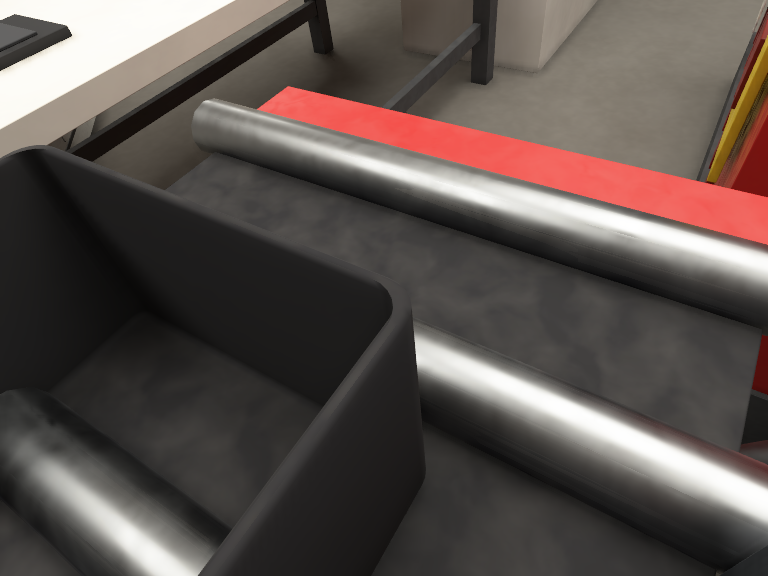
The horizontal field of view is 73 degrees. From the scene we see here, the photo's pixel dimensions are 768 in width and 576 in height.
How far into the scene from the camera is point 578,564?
305mm

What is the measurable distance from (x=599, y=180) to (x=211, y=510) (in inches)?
18.49

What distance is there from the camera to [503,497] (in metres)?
0.335

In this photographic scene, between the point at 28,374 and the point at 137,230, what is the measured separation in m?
0.159

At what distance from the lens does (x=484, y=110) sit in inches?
78.78

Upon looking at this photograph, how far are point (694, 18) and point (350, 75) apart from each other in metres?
1.591

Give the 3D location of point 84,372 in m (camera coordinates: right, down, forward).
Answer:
(-0.247, 0.070, 0.426)

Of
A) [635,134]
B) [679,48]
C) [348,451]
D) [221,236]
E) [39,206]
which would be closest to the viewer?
[348,451]

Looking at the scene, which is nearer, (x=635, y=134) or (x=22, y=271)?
(x=22, y=271)

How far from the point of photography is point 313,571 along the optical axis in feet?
0.719

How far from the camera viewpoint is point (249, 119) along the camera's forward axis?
0.606 metres

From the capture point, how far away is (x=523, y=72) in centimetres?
217.0

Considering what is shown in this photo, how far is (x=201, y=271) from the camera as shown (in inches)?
12.82

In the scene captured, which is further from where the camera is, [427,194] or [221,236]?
[427,194]

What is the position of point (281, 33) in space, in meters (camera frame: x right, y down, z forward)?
(-0.436, -1.082, 2.191)

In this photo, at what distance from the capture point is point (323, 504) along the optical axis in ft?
0.665

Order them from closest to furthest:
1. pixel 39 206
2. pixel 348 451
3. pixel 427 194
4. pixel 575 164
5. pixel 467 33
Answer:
pixel 348 451 → pixel 39 206 → pixel 427 194 → pixel 575 164 → pixel 467 33

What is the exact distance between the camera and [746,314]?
396mm

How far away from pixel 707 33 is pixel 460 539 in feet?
8.768

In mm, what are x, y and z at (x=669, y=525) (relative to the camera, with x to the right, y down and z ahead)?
(162, 135, 293)

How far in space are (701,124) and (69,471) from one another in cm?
209.0

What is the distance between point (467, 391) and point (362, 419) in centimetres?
15.1

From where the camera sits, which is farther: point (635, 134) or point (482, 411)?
point (635, 134)
